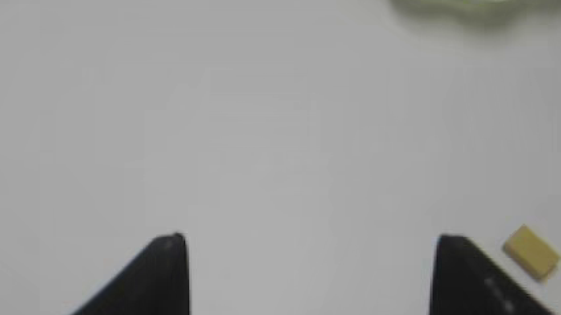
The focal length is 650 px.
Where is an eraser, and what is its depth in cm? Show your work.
Location: (524, 246)
Opposite edges: (520, 265), (543, 240)
Size in pixels = sqrt((543 - 520)^2 + (265 - 240)^2) = 34 px
Physical size: about 2.4 cm
Distance from the camera = focal length * physical size / size in pixels = 650 * 2.4 / 34 = 45.9 cm
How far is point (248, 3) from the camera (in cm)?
59.5
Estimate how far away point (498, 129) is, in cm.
51.5
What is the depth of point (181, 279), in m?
0.112
